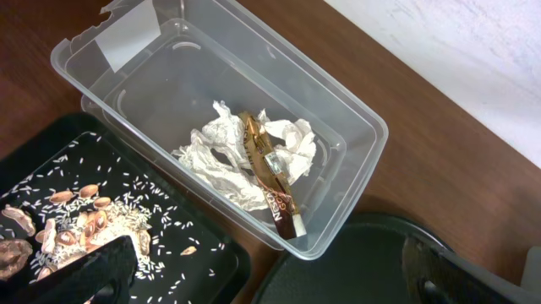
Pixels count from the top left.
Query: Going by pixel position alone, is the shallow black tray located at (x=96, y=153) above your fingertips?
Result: yes
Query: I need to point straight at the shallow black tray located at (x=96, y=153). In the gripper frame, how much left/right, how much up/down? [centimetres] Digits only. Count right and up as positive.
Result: [-21.0, -7.3]
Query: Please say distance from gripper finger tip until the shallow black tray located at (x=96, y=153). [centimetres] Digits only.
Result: 31.5
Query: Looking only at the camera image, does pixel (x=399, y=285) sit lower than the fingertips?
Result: yes
